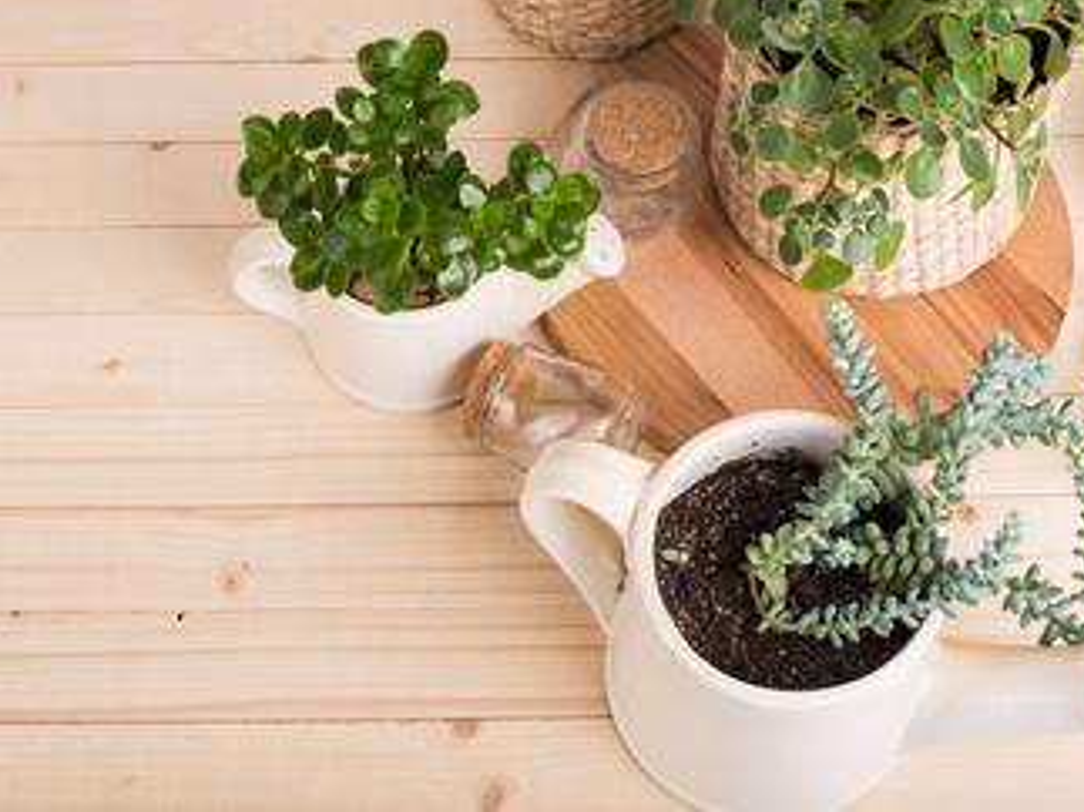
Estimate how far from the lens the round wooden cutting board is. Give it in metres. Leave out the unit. 1.067
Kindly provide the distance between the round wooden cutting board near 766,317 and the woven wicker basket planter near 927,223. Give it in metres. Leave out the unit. 0.095
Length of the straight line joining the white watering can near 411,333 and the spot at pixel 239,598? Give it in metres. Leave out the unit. 0.148
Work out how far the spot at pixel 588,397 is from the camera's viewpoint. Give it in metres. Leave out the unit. 1.026
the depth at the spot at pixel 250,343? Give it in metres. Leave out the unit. 1.092
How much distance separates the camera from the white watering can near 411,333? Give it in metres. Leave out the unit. 1.005
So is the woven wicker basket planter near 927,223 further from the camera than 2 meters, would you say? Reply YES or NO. NO.
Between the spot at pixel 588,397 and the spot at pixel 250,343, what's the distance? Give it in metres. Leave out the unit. 0.177
